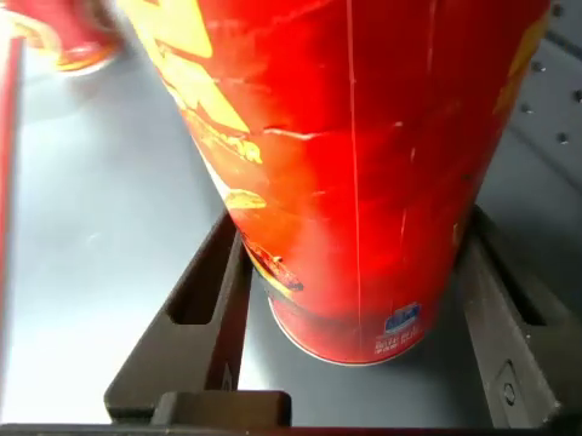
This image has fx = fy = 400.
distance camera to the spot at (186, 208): 9.8 inches
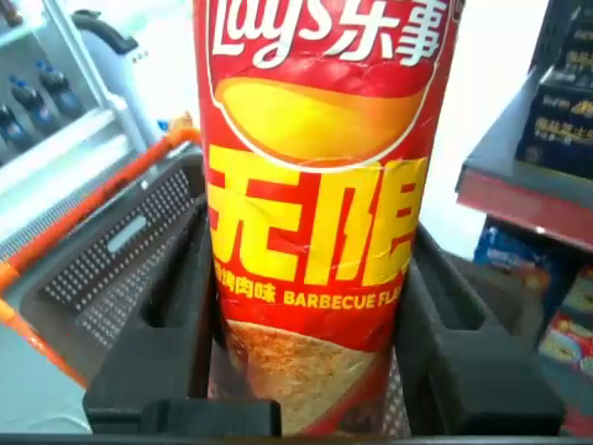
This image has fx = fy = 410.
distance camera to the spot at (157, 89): 71.4 inches
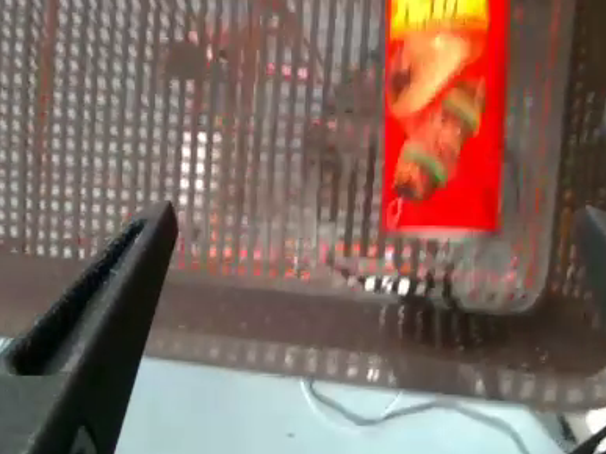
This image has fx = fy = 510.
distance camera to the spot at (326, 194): 13.3 inches
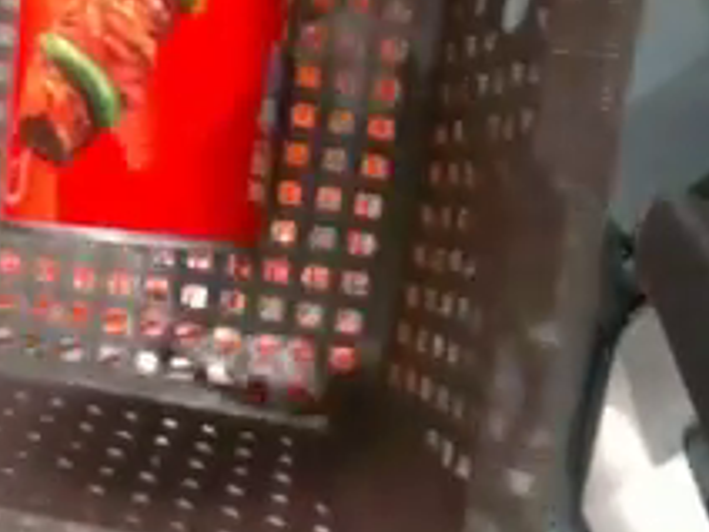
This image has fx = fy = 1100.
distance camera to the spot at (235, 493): 10.5 inches
